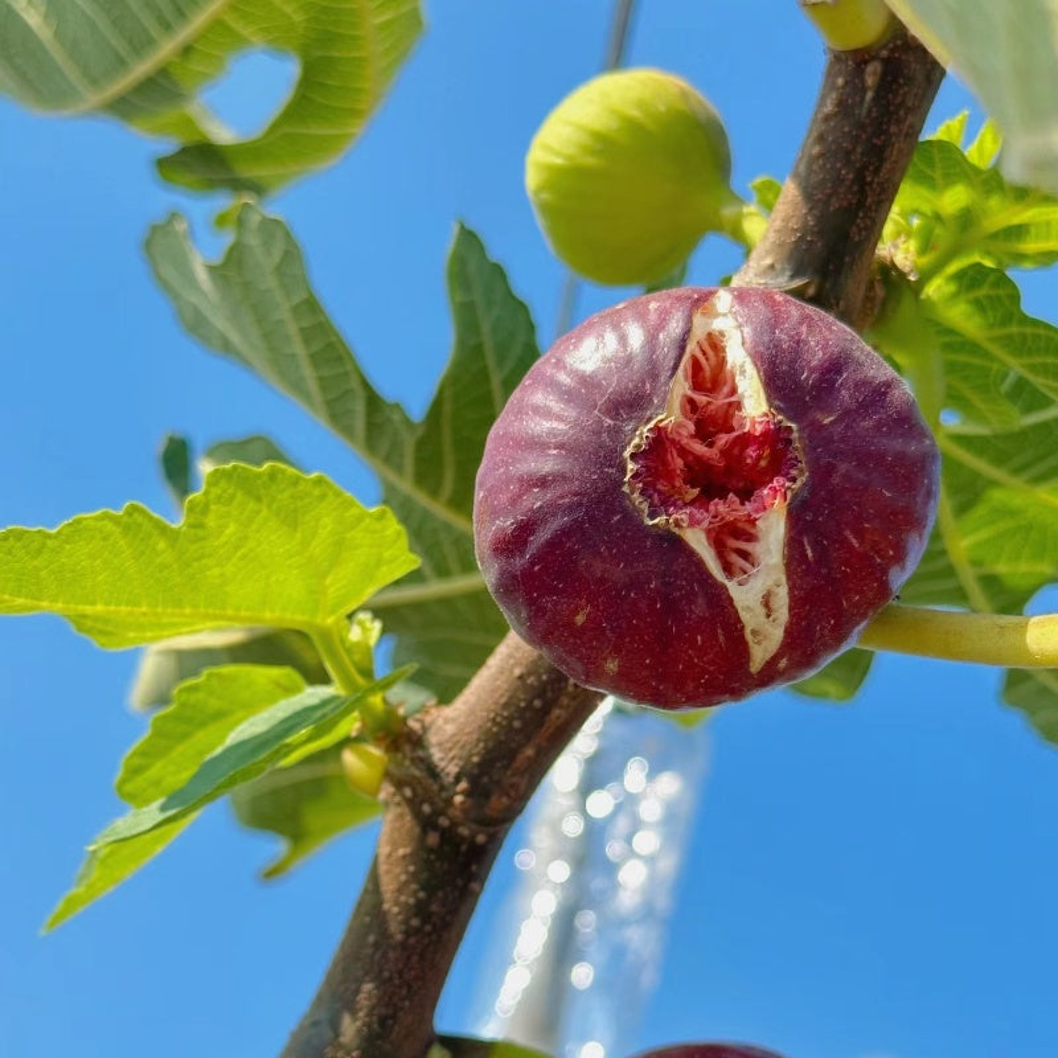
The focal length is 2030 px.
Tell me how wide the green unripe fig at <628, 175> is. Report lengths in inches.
The estimated width of the green unripe fig at <628, 175> is 1.2 inches.
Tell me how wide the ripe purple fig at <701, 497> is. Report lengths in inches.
The estimated width of the ripe purple fig at <701, 497> is 1.9 inches.
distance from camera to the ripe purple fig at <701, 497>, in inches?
The ripe purple fig at <701, 497> has a depth from the camera of 8.5 inches.
